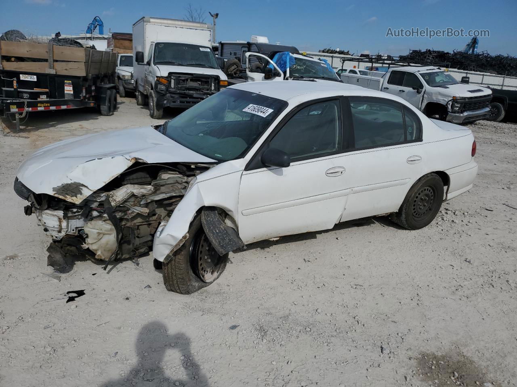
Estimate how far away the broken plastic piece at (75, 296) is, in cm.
336.7
